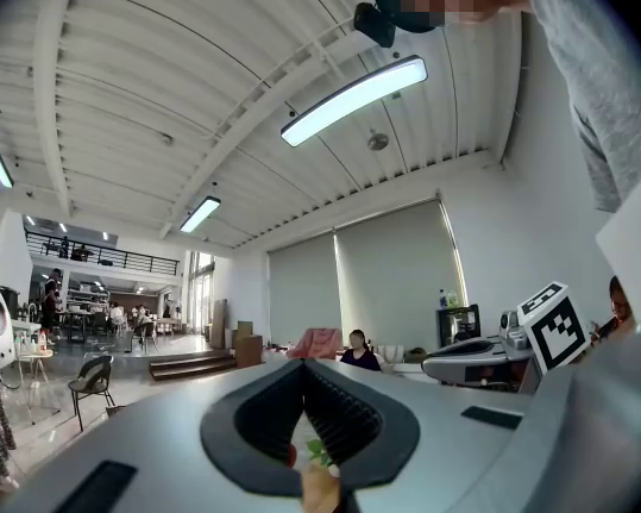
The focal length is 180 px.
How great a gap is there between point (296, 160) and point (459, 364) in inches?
91.22

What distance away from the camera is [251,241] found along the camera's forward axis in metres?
4.057

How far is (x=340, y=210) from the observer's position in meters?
2.919

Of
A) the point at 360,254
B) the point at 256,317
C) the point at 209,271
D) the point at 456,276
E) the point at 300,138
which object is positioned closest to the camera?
the point at 300,138

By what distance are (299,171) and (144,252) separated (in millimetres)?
4327

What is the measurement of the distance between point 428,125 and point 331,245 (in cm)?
224.8

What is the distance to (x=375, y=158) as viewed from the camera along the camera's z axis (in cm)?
215.1

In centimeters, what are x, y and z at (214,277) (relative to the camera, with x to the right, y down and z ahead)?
(-306.3, 59.3, 466.9)

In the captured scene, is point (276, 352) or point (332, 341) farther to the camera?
point (276, 352)

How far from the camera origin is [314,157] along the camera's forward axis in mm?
2034

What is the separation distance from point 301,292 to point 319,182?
1.949 meters

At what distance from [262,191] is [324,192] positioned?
93.0 centimetres

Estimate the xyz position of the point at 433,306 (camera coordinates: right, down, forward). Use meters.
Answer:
(1.504, 0.632, 2.154)

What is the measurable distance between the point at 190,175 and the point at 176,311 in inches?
148.77

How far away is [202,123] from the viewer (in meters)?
1.308

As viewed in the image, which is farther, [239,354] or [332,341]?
[239,354]

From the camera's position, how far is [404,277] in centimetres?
244.6

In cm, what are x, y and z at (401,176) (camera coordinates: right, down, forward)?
(119.5, -117.5, 248.2)

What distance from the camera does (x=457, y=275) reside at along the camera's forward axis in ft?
6.836

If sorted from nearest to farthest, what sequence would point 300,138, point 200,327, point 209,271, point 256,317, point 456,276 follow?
point 300,138, point 456,276, point 256,317, point 200,327, point 209,271

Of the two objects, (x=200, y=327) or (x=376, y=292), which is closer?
(x=376, y=292)

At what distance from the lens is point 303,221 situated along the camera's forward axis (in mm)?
3286

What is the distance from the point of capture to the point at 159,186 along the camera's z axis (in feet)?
6.164
